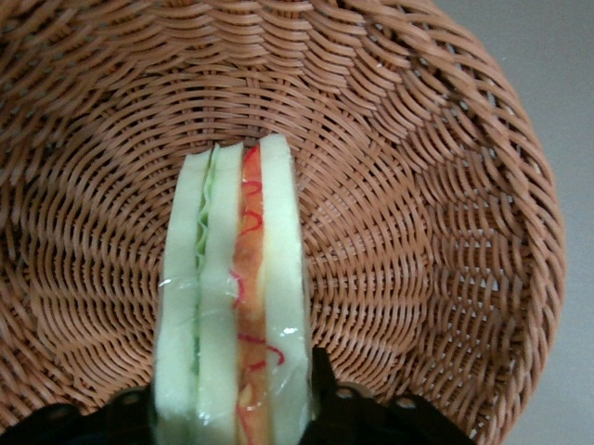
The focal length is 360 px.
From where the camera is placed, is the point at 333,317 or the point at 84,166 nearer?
the point at 84,166

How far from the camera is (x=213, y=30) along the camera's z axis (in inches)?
5.70

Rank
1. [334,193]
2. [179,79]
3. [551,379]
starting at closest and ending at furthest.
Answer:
1. [179,79]
2. [334,193]
3. [551,379]

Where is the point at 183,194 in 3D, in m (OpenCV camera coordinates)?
(-0.046, -0.013, 0.143)

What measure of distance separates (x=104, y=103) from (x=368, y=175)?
5.06 inches

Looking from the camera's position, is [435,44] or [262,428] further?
[435,44]

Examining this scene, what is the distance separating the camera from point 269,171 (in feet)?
0.464

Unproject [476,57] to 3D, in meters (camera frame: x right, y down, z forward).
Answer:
(0.064, -0.062, 0.130)

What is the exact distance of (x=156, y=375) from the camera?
0.112m

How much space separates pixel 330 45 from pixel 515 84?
10.9cm

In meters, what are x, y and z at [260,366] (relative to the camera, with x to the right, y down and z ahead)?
(-0.012, 0.044, 0.113)

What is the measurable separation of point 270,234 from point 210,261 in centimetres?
2.3

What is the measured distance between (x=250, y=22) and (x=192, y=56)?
32 mm

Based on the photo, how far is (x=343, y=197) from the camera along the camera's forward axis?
0.184m

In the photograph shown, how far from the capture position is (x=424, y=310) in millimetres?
203

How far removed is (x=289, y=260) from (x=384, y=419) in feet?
0.184

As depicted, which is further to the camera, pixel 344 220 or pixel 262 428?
pixel 344 220

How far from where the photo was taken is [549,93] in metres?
0.189

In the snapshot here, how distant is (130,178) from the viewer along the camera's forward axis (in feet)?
0.589

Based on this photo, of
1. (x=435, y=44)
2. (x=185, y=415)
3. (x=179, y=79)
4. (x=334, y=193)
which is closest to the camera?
(x=185, y=415)

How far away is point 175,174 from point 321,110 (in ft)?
0.262

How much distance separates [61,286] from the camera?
186 mm

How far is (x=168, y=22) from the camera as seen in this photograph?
0.457ft
